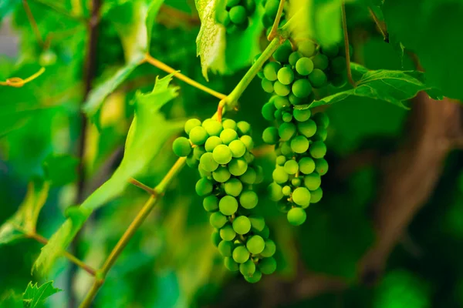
how long the dense grape bunch at (x=229, y=192) is? (in millimeters)

about 111 millimetres

wondering how long the grape leaf at (x=130, y=165) is
(in millimeters)

about 144 millimetres

please estimate depth for the grape leaf at (x=130, y=165)
(in millimeters)

about 414 millimetres

